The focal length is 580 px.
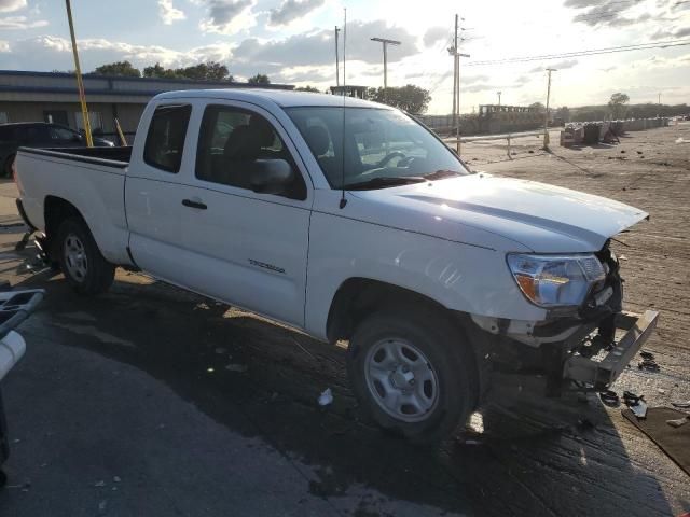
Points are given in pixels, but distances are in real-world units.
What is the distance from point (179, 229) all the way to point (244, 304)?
87 cm

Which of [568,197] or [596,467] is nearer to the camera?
[596,467]

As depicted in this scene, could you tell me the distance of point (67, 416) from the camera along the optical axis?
3789 mm

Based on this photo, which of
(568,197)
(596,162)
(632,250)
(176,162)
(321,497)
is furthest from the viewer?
(596,162)

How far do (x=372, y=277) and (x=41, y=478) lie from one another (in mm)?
2124

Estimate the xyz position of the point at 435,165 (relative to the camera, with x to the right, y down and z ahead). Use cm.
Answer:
(68, -70, 433)

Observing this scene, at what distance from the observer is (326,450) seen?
3.41m

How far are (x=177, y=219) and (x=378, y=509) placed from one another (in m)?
2.73

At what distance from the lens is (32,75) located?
1246 inches

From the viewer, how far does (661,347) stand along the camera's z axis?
4.78 m

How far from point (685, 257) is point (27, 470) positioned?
7.59 m

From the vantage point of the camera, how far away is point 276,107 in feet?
13.2

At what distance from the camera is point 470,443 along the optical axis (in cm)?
350

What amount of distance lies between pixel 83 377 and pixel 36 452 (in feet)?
3.34

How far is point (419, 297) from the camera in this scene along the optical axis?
10.7 ft

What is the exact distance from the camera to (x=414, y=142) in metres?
4.49

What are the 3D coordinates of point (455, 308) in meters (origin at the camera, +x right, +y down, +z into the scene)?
(0.57, 0.26, 2.98)

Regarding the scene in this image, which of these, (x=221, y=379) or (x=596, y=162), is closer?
(x=221, y=379)

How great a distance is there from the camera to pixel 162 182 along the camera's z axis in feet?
15.3

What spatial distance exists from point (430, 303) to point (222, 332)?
2.57 metres

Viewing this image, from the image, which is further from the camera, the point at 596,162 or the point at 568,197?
the point at 596,162

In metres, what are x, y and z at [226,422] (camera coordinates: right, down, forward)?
(-0.76, 1.06, 3.71)

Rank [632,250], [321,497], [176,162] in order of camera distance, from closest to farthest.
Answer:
[321,497]
[176,162]
[632,250]
